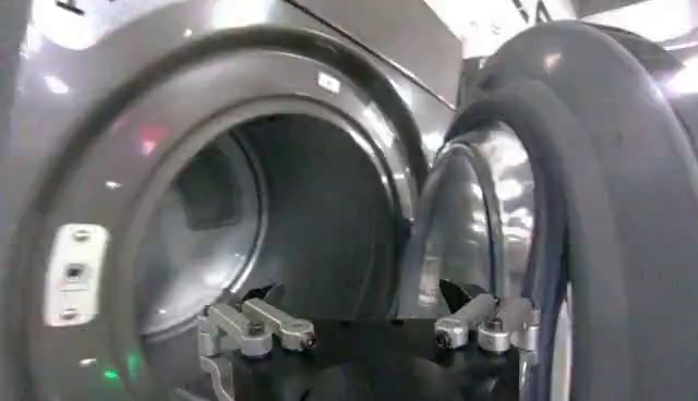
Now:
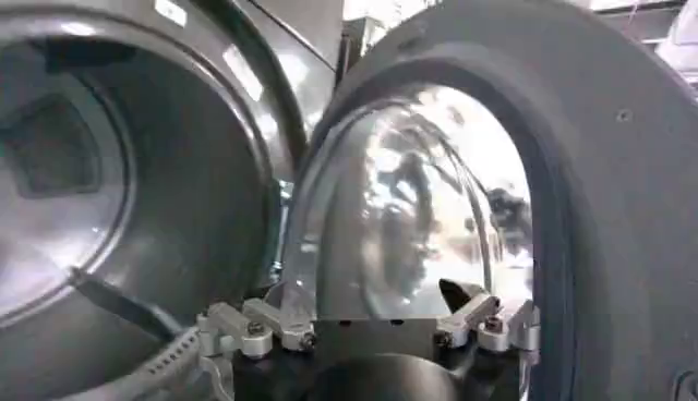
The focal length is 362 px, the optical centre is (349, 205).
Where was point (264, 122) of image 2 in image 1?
[395, 165]
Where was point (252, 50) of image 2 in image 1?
[387, 103]
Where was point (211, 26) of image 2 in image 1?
[355, 89]
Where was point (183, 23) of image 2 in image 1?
[337, 91]
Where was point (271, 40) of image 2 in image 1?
[402, 93]
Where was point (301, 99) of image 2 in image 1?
[426, 141]
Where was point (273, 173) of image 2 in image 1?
[402, 210]
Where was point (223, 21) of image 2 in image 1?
[365, 83]
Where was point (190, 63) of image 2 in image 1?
[338, 122]
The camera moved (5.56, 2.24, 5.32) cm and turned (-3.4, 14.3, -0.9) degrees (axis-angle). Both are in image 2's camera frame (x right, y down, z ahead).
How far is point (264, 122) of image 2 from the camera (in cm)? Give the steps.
Same point in image 1: (395, 165)
Lens distortion: small
With the camera's turn undone = (395, 165) rotated by (3.4, -14.3, 0.9) degrees = (305, 143)
Shift in x = 305 - 264 = 41 px
Pixels from centre = 305 - 349 = -44 px
Depth = (focal length * move right - pixels from centre * move ahead) / shift = (362 * 5.56 - (-44) * 5.32) / 41 = (2012.72 - (-234.08)) / 41 = 2246.8 / 41 = 54.8 cm
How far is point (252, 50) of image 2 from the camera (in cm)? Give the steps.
Same point in image 1: (387, 103)
Lens distortion: small
With the camera's turn undone = (387, 103) rotated by (3.4, -14.3, 0.9) degrees = (298, 79)
Shift in x = 298 - 252 = 46 px
Pixels from centre = 298 - 349 = -51 px
Depth = (focal length * move right - pixels from centre * move ahead) / shift = (362 * 5.56 - (-51) * 5.32) / 46 = (2012.72 - (-271.32)) / 46 = 2284.04 / 46 = 49.7 cm
